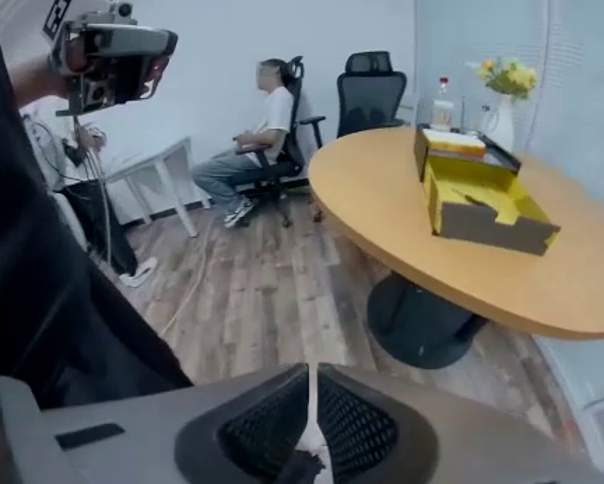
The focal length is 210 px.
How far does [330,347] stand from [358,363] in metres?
0.144

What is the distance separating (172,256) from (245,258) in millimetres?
675

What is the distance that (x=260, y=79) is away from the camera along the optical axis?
132.0 centimetres

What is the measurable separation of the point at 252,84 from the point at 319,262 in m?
1.542

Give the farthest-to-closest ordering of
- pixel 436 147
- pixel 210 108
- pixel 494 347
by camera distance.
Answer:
pixel 210 108, pixel 494 347, pixel 436 147

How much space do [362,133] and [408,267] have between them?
0.709 metres

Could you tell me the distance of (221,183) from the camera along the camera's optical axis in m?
1.447

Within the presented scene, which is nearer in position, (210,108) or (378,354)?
(378,354)

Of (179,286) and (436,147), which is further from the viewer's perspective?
(179,286)

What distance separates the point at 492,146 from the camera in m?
0.392

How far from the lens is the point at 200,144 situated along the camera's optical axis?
1788 mm

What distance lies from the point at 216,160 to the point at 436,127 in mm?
1370

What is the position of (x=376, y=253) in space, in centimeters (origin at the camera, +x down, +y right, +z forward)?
(1.5, 10.3, 27.9)

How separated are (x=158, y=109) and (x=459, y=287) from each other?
7.594 ft

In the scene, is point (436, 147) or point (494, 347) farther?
point (494, 347)

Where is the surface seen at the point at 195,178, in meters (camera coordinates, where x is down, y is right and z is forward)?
(-0.451, -0.746, 1.389)

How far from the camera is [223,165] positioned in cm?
140.9

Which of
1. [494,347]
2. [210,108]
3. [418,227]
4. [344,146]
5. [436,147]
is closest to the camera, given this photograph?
[418,227]

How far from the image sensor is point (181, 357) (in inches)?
35.90

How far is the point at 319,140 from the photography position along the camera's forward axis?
151.6 centimetres

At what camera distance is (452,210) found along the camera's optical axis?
0.243 metres

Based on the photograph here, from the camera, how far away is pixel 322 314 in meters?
1.024

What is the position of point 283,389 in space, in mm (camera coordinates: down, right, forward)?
(64, -9, 79)
